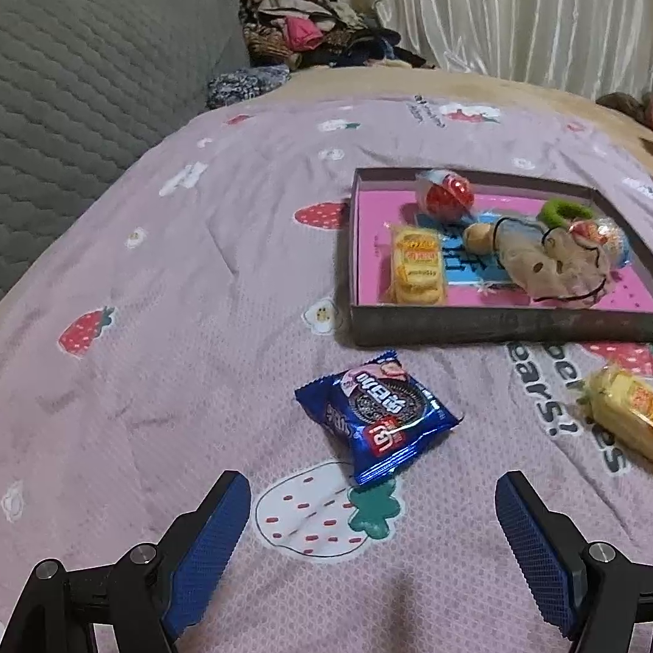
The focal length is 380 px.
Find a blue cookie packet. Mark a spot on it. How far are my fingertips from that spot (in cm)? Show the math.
Where the fingertips would meet: pixel (375, 473), depth ≈ 13.1 cm
Blue cookie packet: pixel (380, 416), depth ≈ 20.1 cm
Ahead = object depth - fingertip depth = 20.1 - 13.1 = 7.0 cm
Right of the fingertips ≈ 0.2 cm
Down from the fingertips ≈ -1.3 cm
Distance = √(ahead² + right² + down²) = √(7.0² + 0.2² + (-1.3)²) = 7.1 cm
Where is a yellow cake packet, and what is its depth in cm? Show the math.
Pixel: (417, 258)
Edge pixels: (390, 264), (444, 265)
Size in the image = √((444 - 390)² + (265 - 264)²) = 54 px
Real size ≈ 4.0 cm
Distance from the camera = focal length · real size / size in the image = 380 · 4.0 / 54 = 28.1 cm
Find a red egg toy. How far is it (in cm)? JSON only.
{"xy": [446, 193], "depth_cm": 31.3}
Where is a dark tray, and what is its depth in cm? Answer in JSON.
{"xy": [504, 327], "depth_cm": 25.9}
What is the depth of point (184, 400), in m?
0.22
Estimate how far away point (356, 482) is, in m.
0.19
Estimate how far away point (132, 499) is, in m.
0.18
